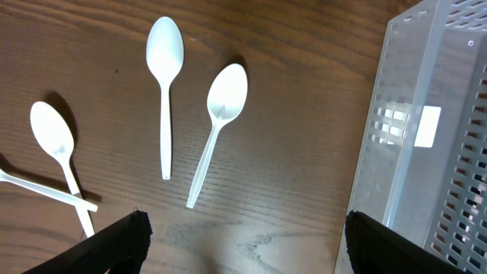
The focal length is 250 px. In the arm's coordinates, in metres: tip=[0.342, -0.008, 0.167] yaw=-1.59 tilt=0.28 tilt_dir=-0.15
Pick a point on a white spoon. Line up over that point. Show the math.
White spoon: pixel (53, 135)
Going straight down, the gripper lands at: (238, 138)
Error right in the picture: about -0.193 m
Error up in the picture: about 0.004 m
Picture right, in the arm's axes = (cos(yaw), sin(yaw)) = (cos(-1.59), sin(-1.59)) = (-0.019, -1.000)
Picture up, in the arm's axes = (-sin(yaw), cos(yaw)) = (1.000, -0.019)
Move = error right * picture right + error up * picture up = -0.193 * (-0.019, -1.000) + 0.004 * (1.000, -0.019) = (0.008, 0.193) m
Target = tip + move = (0.342, -0.008) + (0.008, 0.193) = (0.350, 0.185) m
Length of the move = sqrt(0.008^2 + 0.193^2) = 0.193 m
Lined up already (within 0.02 m)? 0.193 >= 0.02, so no
